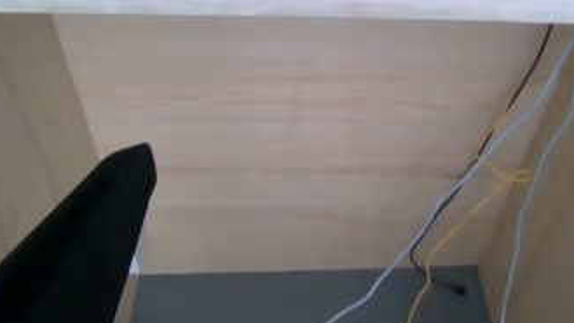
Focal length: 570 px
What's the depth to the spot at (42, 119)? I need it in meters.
Approximately 0.741m.
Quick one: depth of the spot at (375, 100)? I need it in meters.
Approximately 0.884m.
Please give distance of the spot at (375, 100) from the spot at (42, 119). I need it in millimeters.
Approximately 457mm.
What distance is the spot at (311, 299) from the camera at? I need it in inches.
Approximately 45.3in.
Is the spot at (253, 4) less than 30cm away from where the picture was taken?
Yes.
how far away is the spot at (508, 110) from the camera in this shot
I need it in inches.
Approximately 35.1in.
